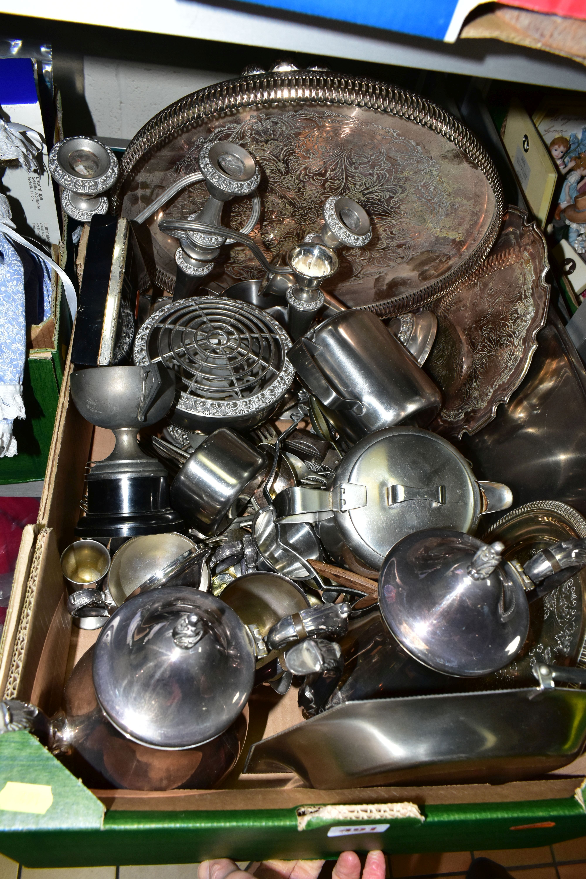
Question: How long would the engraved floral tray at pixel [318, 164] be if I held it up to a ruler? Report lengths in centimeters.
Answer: 34.9cm.

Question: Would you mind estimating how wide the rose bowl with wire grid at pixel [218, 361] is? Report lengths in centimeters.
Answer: 15.4cm.

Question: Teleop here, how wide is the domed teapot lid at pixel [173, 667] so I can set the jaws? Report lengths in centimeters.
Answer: 10.9cm.

